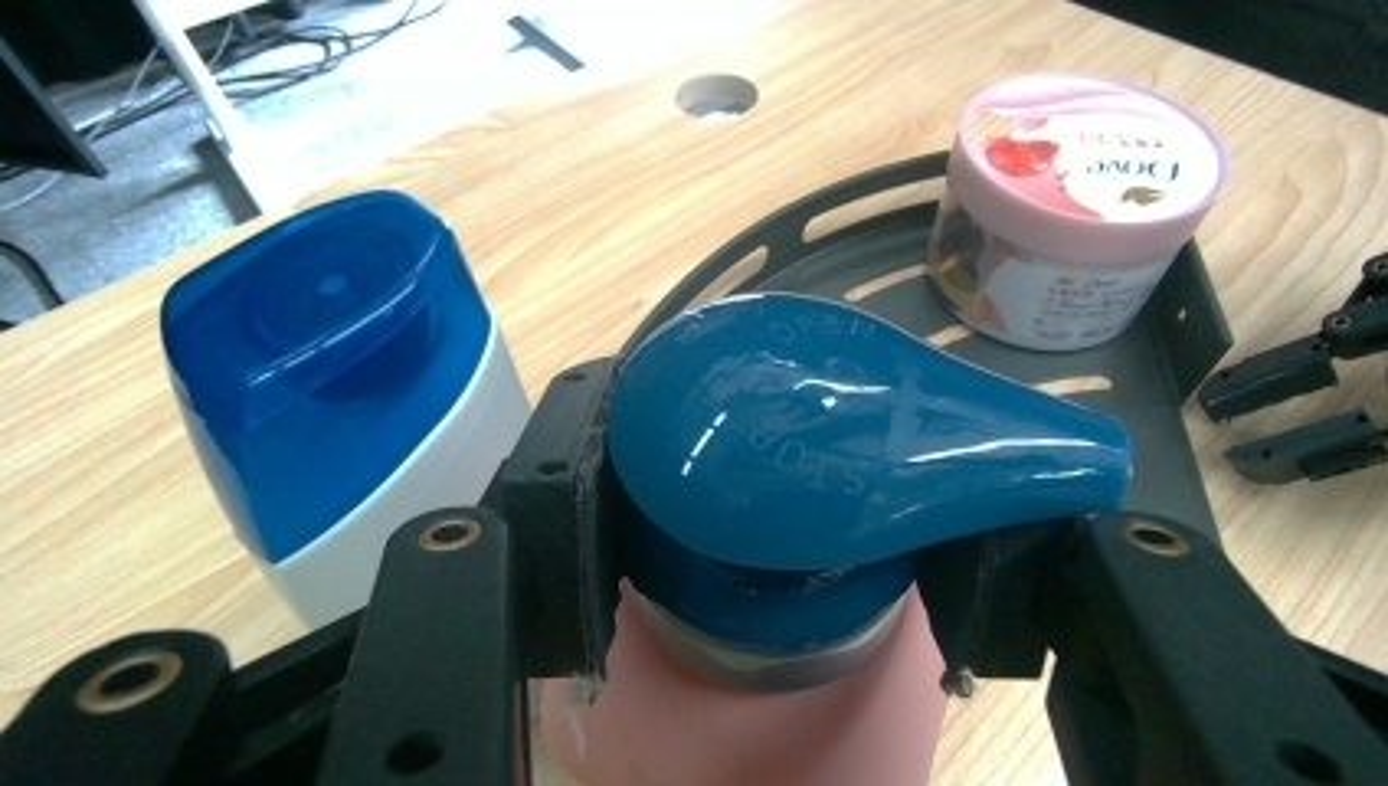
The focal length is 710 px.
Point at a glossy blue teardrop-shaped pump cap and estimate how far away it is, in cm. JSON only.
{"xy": [823, 450], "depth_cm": 7.5}
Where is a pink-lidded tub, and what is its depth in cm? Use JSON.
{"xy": [1085, 175], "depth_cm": 25.5}
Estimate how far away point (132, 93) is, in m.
1.598
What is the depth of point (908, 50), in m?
0.449
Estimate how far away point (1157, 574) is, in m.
0.064
